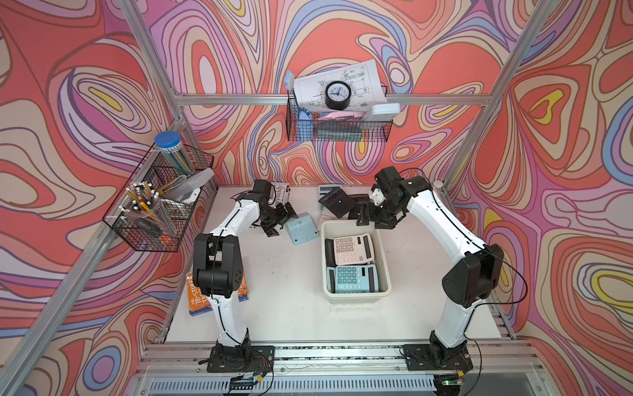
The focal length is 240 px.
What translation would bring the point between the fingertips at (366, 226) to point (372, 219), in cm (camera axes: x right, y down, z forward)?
-0.3, -2.8, -10.6
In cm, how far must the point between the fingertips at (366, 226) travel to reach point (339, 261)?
17.1
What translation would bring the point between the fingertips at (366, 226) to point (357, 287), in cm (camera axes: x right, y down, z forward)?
-3.1, 20.9, -1.4
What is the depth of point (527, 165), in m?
0.769
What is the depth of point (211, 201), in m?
1.214
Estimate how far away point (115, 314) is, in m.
0.665
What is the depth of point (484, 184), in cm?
98.5
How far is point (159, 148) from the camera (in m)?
0.709
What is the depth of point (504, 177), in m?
0.862
